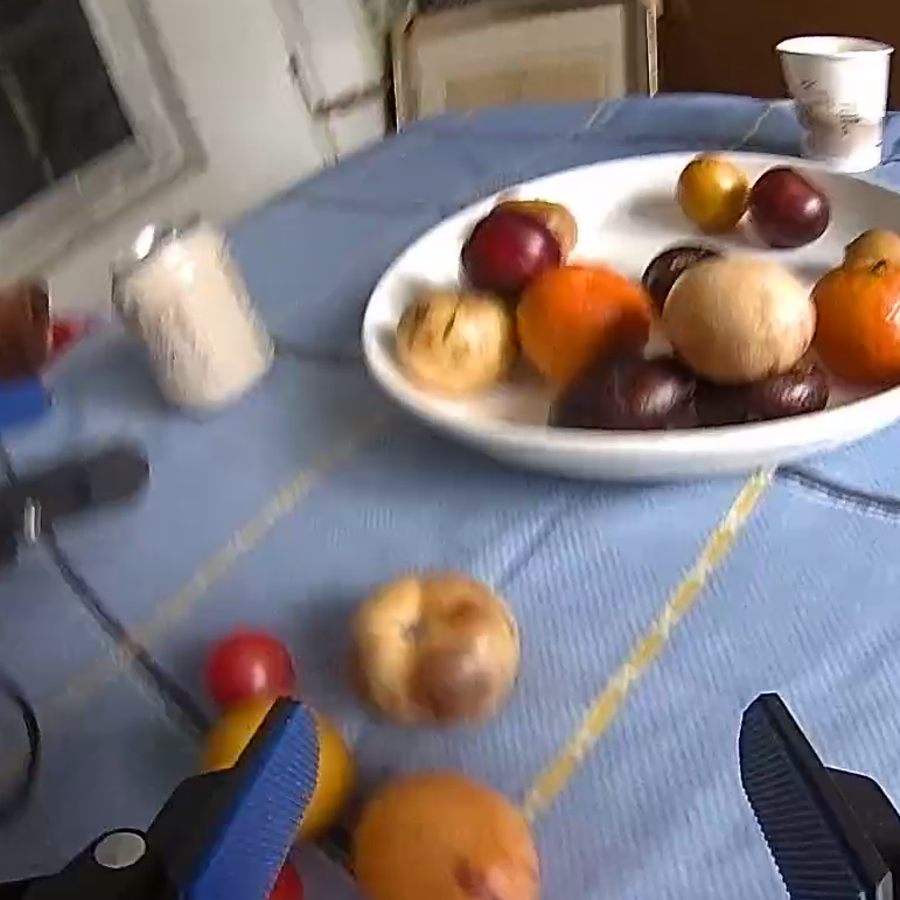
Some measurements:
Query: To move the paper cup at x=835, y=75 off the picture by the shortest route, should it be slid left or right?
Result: right
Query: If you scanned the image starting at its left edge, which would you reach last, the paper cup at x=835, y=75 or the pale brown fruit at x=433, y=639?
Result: the paper cup
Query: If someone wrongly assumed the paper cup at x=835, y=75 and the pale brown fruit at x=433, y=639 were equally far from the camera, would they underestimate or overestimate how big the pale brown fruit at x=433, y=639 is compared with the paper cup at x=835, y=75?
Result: overestimate
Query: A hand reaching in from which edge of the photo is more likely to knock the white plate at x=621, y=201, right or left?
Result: right
